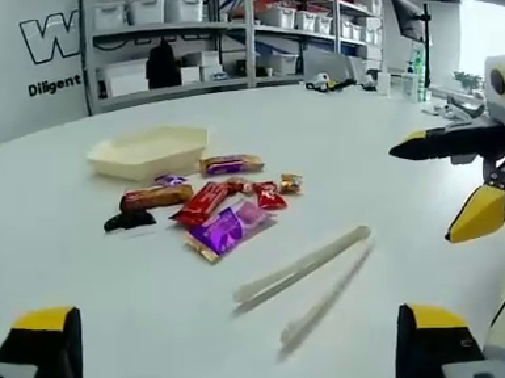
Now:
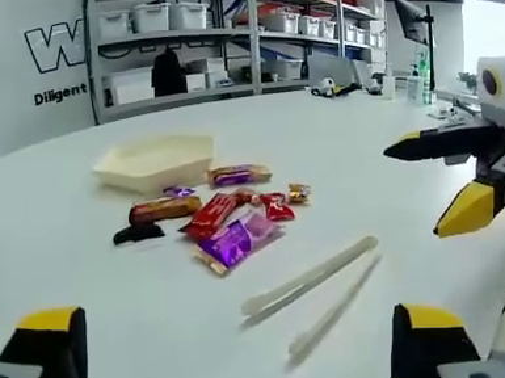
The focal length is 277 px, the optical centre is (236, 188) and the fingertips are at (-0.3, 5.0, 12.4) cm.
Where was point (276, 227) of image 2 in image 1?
[267, 215]
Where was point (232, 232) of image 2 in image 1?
[224, 220]
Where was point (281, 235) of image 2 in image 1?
[272, 223]
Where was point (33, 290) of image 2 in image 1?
[25, 281]
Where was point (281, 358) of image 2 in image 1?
[273, 347]
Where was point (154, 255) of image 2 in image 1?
[144, 242]
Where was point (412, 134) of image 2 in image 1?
[418, 133]
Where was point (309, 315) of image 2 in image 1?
[302, 302]
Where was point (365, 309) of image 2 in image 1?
[357, 297]
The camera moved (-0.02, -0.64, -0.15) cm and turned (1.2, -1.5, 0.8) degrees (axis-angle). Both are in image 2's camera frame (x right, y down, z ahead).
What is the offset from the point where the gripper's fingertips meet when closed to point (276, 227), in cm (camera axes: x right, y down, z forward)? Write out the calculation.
Same point in image 1: (267, 215)
Lens distortion: small
Corrected for the turn = (267, 215) rotated by (-1.2, 1.5, -0.8) degrees = (275, 220)
Disparity in y = 220 − 227 = -7 px, too small to triangulate
Depth ≈ 26.5 cm
Right of the camera = (x − centre x) × depth ÷ focal length = (276 − 236) × 26.5 ÷ 277 = 3.8 cm
Down from the camera = (y − centre y) × depth ÷ focal length = (227 − 188) × 26.5 ÷ 277 = 3.7 cm
From the fingertips = (right, down, depth) − fingertips = (3.8, 3.7, 26.5) − (-0.3, 5.0, 12.4) = (4.1, -1.3, 14.1) cm
If I closed now, would that point be between the fingertips? no
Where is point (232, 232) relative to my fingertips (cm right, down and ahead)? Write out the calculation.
Same point in image 1: (224, 220)
Lens distortion: small
Corrected for the turn = (224, 220) rotated by (-1.2, 1.5, -0.8) degrees = (232, 226)
Disparity in y = 226 − 232 = -6 px, too small to triangulate
Depth ≈ 24.9 cm
Right of the camera ≈ -0.3 cm
Down from the camera ≈ 4.1 cm
From the fingertips = (right, down, depth) − fingertips = (-0.3, 4.1, 24.9) − (-0.3, 5.0, 12.4) = (0.0, -0.9, 12.5) cm
If I closed now, would that point be between the fingertips? no
